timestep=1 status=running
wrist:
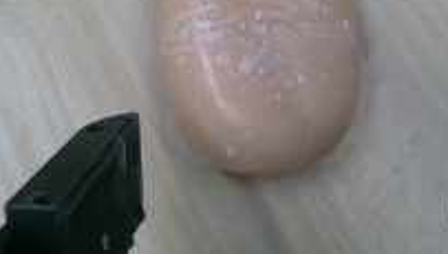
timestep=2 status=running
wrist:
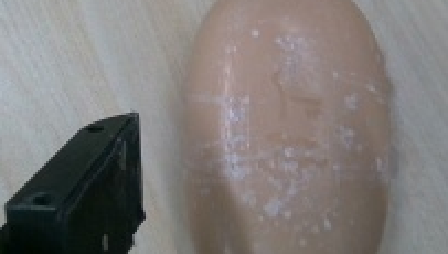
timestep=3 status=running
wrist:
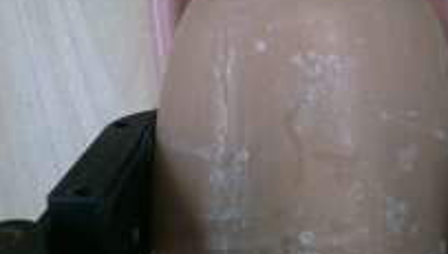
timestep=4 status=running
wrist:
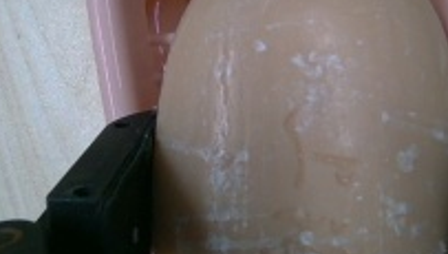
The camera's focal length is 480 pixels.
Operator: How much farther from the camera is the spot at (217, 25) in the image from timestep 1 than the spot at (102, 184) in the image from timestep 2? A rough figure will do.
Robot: 5 cm
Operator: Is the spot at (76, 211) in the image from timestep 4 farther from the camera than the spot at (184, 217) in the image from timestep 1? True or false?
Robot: false
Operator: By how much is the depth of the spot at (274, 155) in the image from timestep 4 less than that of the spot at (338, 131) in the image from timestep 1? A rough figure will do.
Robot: 6 cm
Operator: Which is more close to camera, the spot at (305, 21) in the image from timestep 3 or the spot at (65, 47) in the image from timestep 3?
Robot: the spot at (305, 21) in the image from timestep 3
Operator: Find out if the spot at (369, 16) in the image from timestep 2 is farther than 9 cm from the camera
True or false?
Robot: true
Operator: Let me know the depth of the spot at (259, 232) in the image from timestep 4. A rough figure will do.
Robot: 7 cm
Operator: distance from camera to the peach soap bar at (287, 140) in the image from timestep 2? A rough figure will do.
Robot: 12 cm
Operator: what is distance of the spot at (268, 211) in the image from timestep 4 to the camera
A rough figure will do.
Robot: 7 cm
